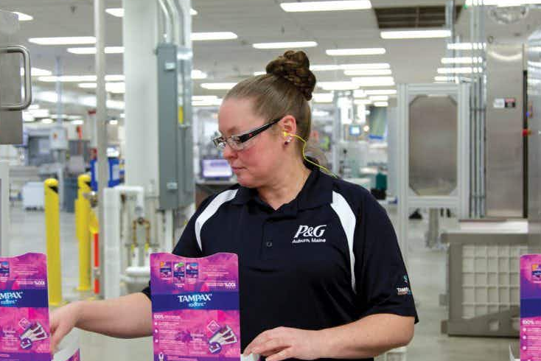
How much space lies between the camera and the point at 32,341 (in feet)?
4.50

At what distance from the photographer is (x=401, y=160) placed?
22.7 feet

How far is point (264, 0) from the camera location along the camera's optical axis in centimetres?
963

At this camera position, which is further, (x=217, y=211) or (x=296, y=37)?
(x=296, y=37)

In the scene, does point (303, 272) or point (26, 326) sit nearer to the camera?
point (26, 326)

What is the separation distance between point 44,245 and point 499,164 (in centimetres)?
709

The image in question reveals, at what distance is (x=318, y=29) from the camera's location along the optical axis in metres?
12.0

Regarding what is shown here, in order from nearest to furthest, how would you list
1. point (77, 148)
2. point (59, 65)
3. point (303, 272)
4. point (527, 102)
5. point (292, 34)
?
point (303, 272) < point (527, 102) < point (292, 34) < point (59, 65) < point (77, 148)

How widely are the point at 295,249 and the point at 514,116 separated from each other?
574 centimetres

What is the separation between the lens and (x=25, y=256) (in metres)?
1.34

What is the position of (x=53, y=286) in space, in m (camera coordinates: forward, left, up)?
(7.16, 2.03, -0.99)

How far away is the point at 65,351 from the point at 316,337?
1.62ft

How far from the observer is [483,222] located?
22.0 ft

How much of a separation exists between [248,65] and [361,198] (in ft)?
50.1

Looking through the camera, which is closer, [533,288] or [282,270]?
[533,288]

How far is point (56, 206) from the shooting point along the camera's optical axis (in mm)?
7201

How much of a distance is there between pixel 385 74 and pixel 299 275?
56.9ft

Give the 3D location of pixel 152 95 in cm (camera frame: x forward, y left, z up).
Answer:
(684, 106, 76)

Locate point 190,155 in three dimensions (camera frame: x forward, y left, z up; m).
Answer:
(7.00, 0.73, 0.23)

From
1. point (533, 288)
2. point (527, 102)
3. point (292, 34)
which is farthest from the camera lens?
point (292, 34)

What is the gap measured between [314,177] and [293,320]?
37cm

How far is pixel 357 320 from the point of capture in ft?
5.86

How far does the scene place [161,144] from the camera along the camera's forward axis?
6.51 m
